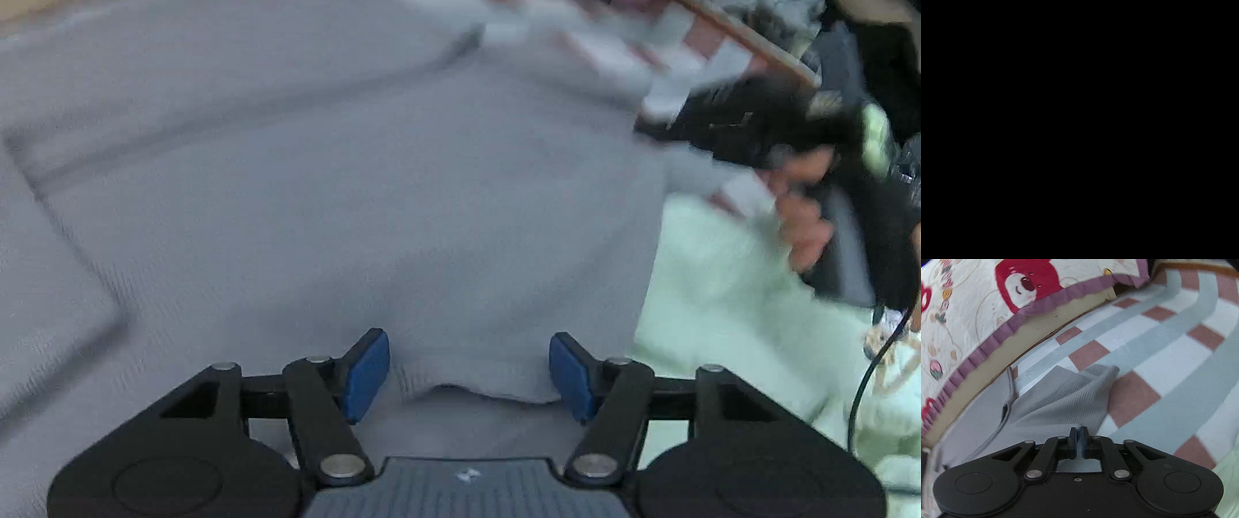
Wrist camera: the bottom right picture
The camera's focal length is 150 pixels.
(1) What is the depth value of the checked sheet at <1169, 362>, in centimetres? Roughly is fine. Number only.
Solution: 23
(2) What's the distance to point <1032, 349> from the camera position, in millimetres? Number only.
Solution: 468
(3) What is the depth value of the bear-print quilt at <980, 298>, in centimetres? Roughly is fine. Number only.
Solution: 29
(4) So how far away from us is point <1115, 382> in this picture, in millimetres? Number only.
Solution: 256
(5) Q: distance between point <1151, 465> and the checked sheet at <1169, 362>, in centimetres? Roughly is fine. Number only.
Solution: 24
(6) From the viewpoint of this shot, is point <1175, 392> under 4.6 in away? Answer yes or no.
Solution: no
